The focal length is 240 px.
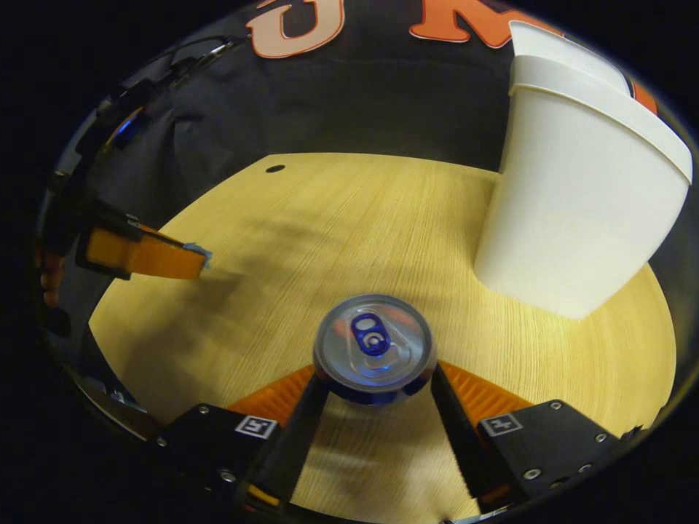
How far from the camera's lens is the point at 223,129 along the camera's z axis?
50.2 centimetres

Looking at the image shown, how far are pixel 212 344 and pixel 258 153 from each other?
0.661 metres

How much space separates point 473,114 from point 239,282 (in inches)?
21.93

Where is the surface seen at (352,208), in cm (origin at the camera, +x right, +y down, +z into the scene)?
(0.4, -10.1, 37.9)

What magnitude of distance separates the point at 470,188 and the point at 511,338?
34.6cm

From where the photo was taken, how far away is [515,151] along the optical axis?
133mm

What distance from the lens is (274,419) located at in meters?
0.077

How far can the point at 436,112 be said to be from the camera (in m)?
0.379

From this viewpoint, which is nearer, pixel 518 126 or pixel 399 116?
pixel 518 126

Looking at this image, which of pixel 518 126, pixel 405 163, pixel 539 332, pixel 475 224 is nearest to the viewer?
pixel 518 126

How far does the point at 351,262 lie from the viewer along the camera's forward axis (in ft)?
0.951

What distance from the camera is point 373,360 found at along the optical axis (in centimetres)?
10.4

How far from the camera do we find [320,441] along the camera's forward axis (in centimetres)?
13.8

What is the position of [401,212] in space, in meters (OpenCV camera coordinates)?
(0.082, -0.090, 0.358)

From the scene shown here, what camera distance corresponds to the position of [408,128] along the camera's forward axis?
44.7 cm

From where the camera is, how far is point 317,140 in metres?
0.567

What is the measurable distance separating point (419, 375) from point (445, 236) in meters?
0.258

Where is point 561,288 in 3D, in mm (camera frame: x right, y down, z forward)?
(217, 29, 164)

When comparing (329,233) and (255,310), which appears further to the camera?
(329,233)

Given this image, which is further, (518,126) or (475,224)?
(475,224)

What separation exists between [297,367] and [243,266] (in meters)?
0.180

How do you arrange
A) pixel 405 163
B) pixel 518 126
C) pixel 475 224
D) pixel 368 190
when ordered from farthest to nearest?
pixel 405 163
pixel 368 190
pixel 475 224
pixel 518 126

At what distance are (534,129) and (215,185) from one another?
30.21 inches
